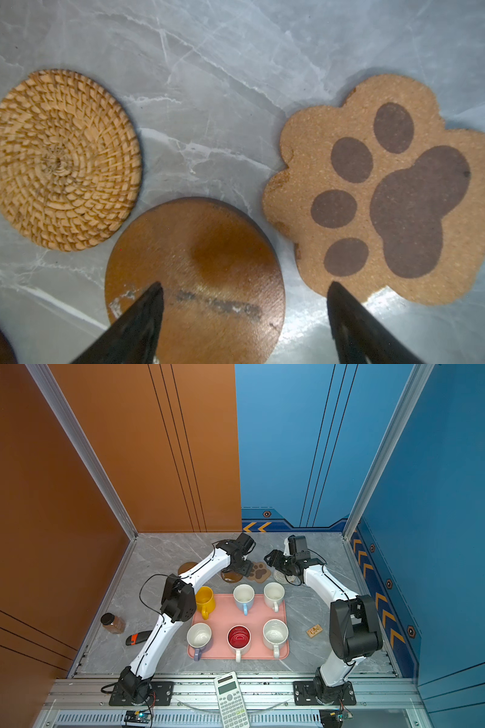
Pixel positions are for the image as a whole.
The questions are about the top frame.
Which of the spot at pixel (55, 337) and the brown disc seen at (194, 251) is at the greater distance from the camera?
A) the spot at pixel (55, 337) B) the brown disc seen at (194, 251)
A)
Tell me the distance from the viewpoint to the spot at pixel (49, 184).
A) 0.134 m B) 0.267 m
A)
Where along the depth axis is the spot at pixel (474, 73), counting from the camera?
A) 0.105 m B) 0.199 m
A)
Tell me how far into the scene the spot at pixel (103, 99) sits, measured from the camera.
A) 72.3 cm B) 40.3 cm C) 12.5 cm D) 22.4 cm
C)
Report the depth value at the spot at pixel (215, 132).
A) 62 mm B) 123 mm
B)
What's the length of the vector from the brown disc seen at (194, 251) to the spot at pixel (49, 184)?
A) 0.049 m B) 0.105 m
B)
